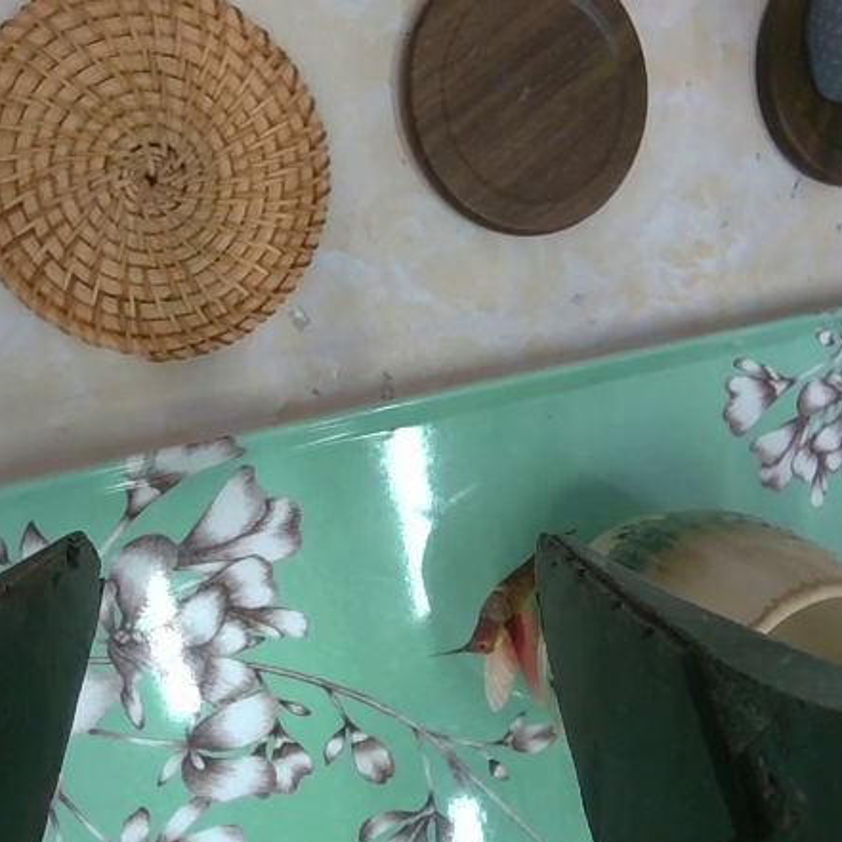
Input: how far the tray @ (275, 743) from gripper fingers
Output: 135 millimeters
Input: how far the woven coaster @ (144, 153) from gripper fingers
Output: 136 millimeters
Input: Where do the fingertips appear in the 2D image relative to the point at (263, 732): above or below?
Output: above
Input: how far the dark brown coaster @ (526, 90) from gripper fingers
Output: 183 millimeters
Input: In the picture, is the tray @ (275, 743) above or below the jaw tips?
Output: below
